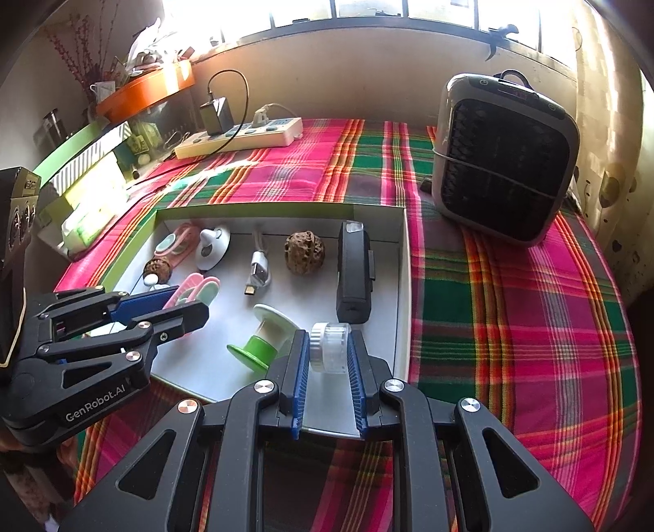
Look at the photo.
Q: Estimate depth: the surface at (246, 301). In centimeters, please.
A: 17cm.
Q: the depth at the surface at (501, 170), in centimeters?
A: 14cm.
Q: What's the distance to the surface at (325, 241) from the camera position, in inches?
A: 8in.
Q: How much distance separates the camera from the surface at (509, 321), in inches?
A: 5in.
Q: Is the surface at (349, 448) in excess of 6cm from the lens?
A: Yes.
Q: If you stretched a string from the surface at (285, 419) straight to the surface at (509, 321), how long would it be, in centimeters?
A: 16cm.
